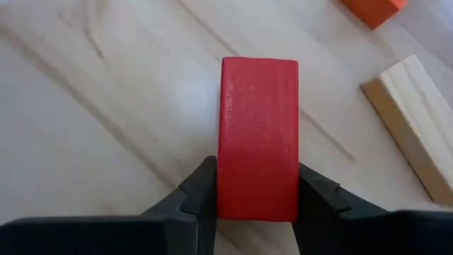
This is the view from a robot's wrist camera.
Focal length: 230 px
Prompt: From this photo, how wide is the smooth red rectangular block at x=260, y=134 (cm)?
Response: Best guess: 2.9 centimeters.

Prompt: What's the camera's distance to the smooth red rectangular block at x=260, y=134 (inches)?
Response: About 3.4 inches from the camera.

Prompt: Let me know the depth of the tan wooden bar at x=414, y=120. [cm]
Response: Roughly 10.9 centimeters from the viewpoint.

